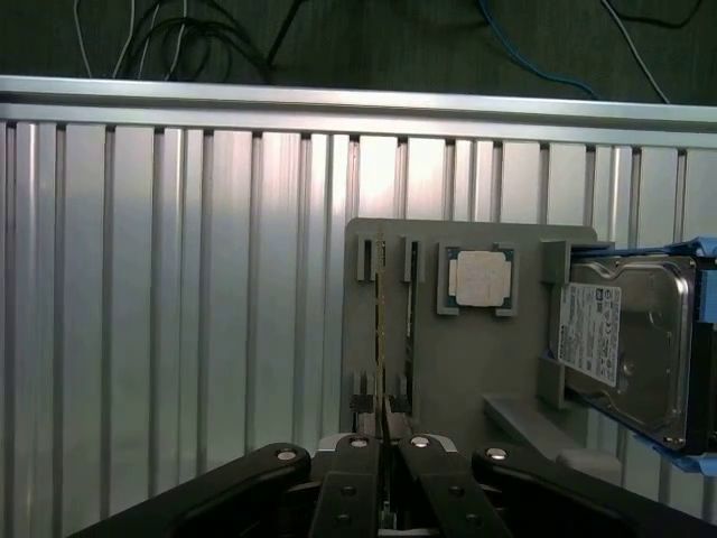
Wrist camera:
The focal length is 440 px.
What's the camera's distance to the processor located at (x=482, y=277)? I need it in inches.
13.7 in
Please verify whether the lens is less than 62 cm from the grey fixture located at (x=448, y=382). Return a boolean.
True
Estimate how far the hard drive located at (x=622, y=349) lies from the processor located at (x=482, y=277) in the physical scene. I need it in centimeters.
11.3 cm
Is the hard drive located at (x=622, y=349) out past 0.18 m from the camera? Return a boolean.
True
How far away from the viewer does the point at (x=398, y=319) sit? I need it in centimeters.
35.8 cm
